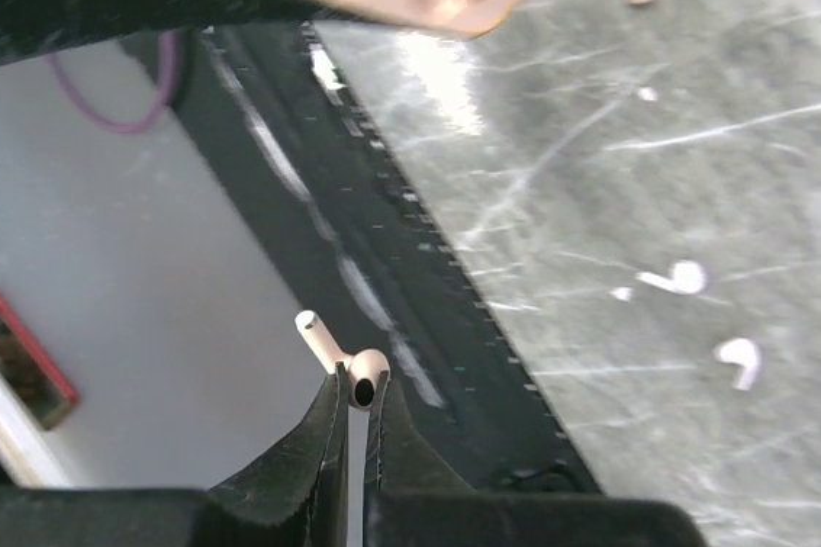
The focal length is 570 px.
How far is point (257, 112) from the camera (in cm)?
37.4
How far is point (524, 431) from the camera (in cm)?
37.4
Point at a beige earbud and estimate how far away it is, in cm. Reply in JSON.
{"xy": [364, 364], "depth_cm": 14.4}
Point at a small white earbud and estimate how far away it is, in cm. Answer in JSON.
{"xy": [741, 353], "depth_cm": 30.5}
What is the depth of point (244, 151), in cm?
38.6
